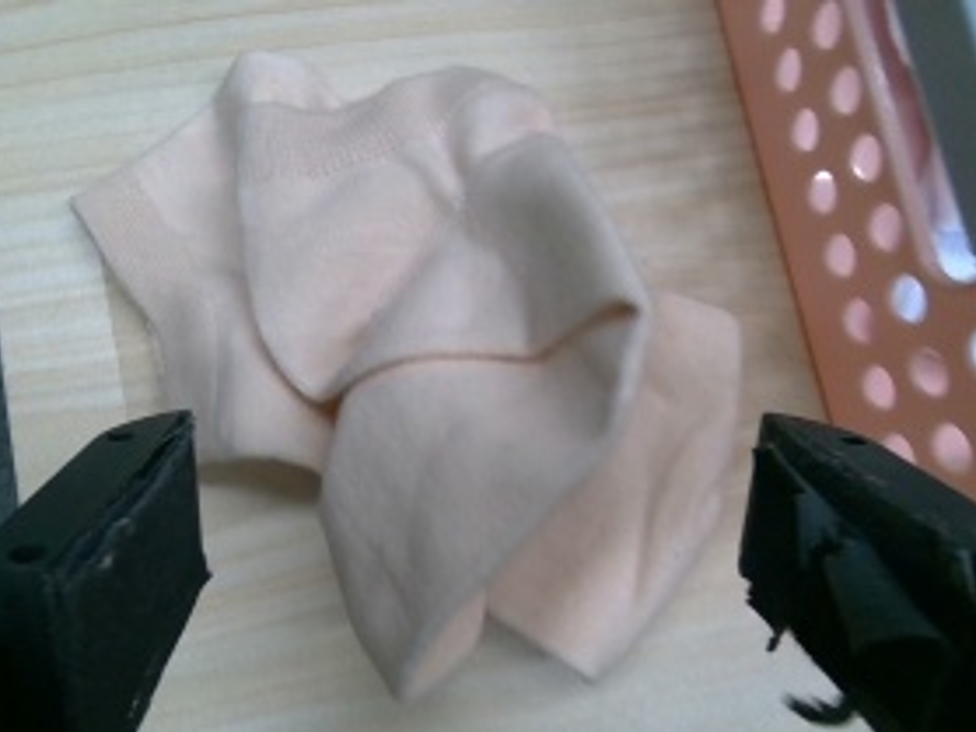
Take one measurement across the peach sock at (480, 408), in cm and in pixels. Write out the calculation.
True span ≈ 15.9 cm
Edge pixels: (216, 95), (654, 614)
Apparent span = √((654 − 216)² + (614 − 95)²) = 679 px
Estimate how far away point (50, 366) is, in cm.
17.5
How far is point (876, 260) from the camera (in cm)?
15.5
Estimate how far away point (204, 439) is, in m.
0.171
